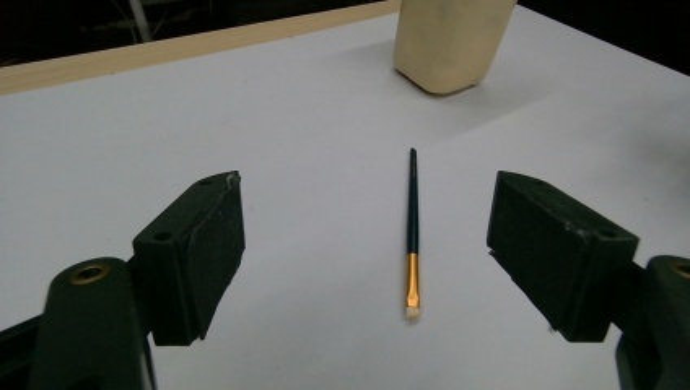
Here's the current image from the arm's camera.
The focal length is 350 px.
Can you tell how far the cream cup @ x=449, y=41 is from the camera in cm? roughly 31.5 centimeters
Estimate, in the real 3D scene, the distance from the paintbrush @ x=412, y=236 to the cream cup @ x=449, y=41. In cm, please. roughly 19.0 centimeters
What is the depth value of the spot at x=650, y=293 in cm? roughly 6.5 centimeters
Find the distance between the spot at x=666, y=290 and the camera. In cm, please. roughly 6.1 centimeters
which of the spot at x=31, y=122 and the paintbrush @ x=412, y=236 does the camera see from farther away the spot at x=31, y=122
